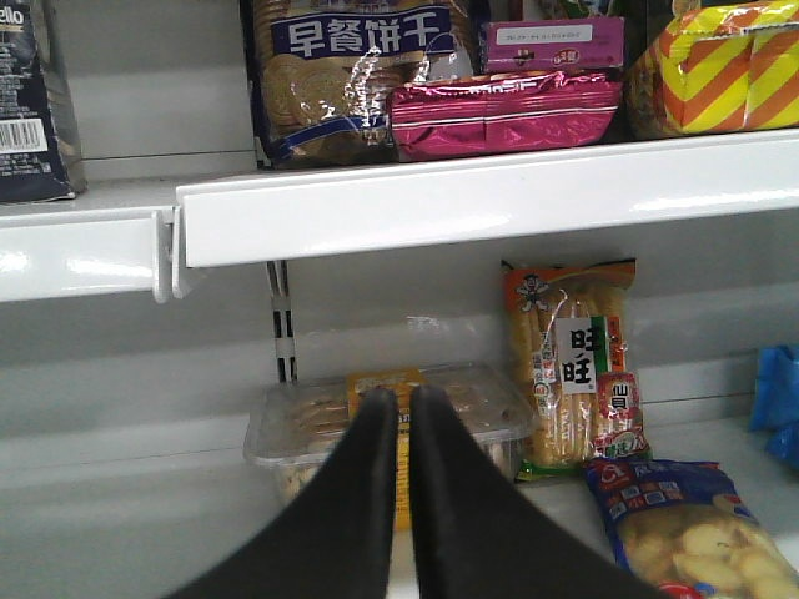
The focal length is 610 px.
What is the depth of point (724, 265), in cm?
64.2
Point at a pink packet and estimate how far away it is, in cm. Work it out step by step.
Pixel: (517, 111)
Endpoints: (389, 124), (618, 103)
Size in the image = √((618 − 389)² + (124 − 103)²) = 230 px
Physical size ≈ 12.2 cm
Depth = focal length × physical size ÷ size in the image = 610 × 12.2 ÷ 230 = 32.4 cm
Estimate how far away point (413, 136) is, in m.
0.333
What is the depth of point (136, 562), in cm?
49.8
